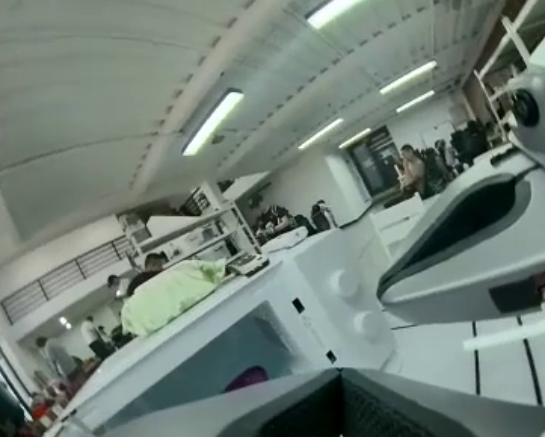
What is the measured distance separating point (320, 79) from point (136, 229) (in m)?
3.304

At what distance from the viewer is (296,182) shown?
207.25 inches

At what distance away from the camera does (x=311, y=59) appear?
2.798 meters

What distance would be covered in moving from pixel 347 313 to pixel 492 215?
25.9 centimetres

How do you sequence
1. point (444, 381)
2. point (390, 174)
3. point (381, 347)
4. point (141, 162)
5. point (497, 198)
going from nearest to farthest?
point (497, 198)
point (444, 381)
point (381, 347)
point (141, 162)
point (390, 174)

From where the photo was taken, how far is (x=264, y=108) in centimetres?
355.2

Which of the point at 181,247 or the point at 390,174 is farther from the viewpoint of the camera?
the point at 390,174

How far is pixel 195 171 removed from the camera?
433.9 centimetres

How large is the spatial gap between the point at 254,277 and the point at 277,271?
0.032m

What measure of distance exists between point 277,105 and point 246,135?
772 millimetres

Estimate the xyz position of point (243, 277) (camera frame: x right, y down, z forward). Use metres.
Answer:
(-0.041, 0.079, 0.315)

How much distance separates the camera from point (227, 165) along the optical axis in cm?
457.7

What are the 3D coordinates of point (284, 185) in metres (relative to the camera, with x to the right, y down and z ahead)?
(0.266, -0.774, 5.428)

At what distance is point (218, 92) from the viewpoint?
268.2 centimetres

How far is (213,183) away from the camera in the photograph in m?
4.568

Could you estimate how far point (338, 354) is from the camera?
0.301 m

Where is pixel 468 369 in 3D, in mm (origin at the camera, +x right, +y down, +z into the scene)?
(255, 201, 186)

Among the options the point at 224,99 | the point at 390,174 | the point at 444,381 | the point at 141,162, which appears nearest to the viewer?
the point at 444,381

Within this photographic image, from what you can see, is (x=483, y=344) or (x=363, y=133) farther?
(x=363, y=133)

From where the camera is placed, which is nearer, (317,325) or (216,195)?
(317,325)

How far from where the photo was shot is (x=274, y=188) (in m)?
5.569

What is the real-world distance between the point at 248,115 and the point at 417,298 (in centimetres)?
383.7

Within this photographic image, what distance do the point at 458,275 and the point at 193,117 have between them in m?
3.246
